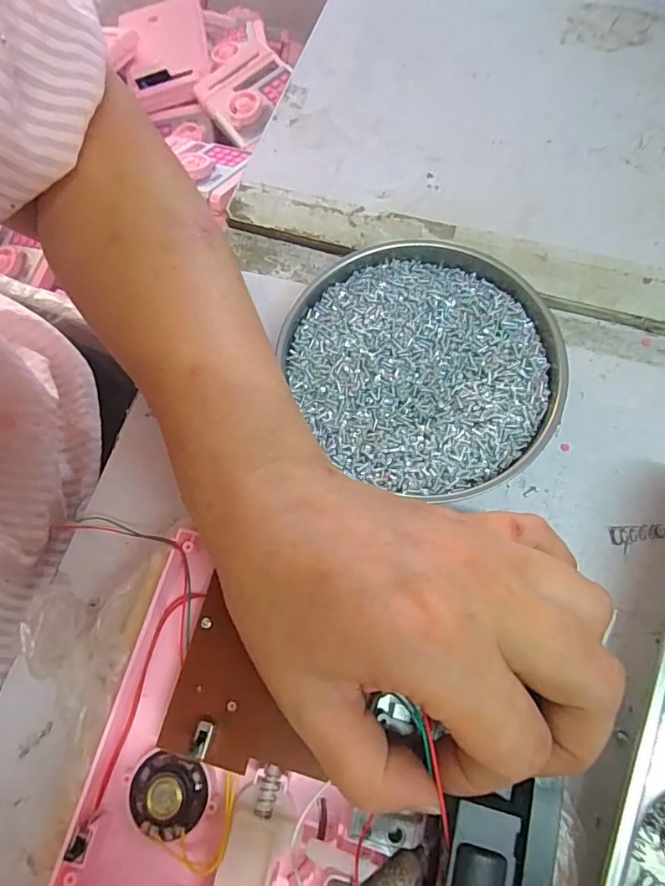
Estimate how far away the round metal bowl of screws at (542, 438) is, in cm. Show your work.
Opposite edges: (333, 265), (545, 448)
True size ≈ 14.2 cm
Size in pixels = √((545 - 333)² + (448 - 265)²) = 280 px
Focal length ≈ 500 px
Depth = focal length · true size / size in pixels = 500 · 14.2 / 280 = 25.4 cm
